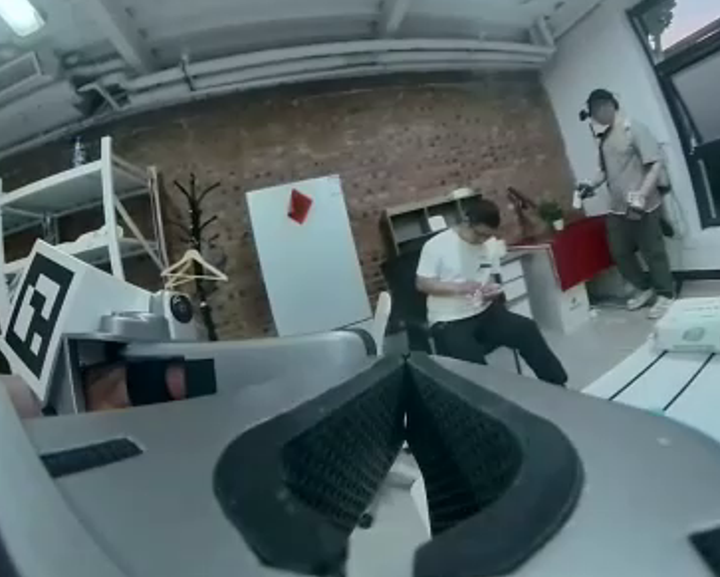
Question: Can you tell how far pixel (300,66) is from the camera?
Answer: About 5.9 feet

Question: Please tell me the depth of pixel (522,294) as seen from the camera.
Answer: About 6.8 feet

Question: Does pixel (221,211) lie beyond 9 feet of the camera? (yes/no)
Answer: No

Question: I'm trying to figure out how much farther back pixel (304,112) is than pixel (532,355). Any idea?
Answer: About 2.5 feet

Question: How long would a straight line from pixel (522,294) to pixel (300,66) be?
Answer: About 7.8 feet

